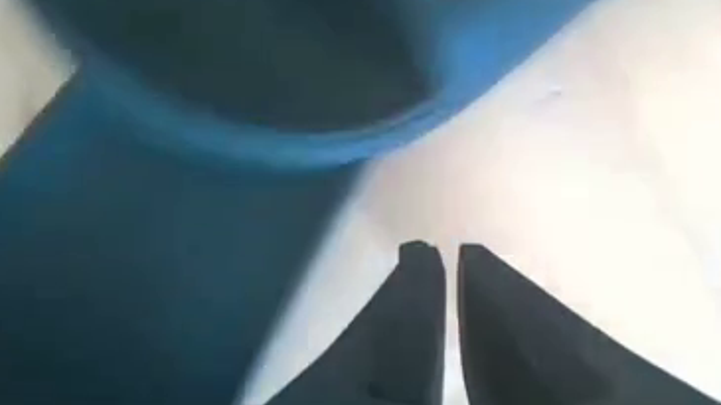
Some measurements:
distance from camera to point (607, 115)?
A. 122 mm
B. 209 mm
B. 209 mm
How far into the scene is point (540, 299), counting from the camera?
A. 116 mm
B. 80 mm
B. 80 mm
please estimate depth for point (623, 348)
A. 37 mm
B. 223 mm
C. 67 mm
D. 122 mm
C. 67 mm
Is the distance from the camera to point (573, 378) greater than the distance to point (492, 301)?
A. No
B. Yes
A. No
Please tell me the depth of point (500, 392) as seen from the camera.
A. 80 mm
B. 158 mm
A. 80 mm
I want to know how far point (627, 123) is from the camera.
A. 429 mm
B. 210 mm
B. 210 mm
